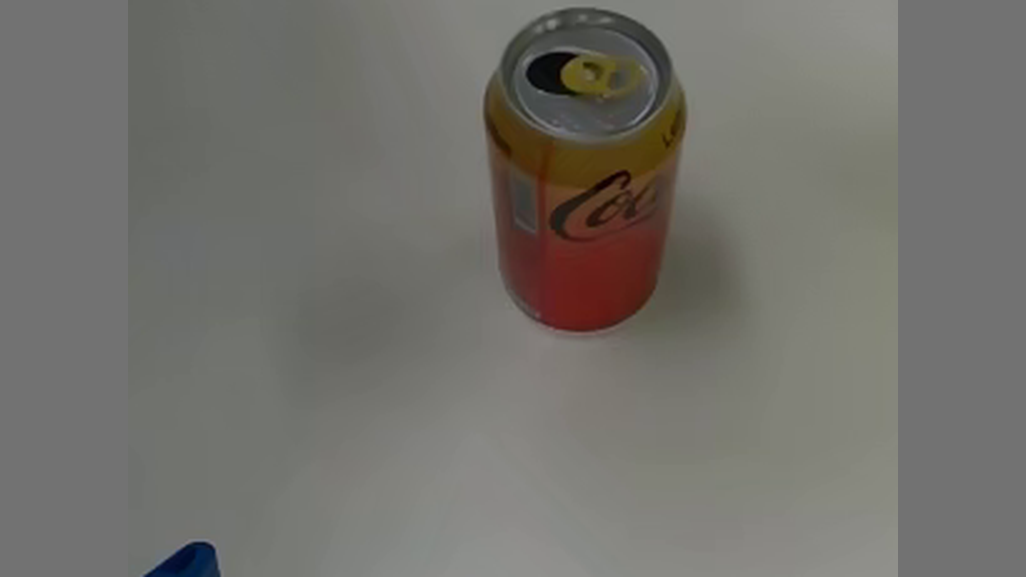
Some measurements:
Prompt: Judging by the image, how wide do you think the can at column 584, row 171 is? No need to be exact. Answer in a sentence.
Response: From the image, the width of the can at column 584, row 171 is estimated at 0.06 meters.

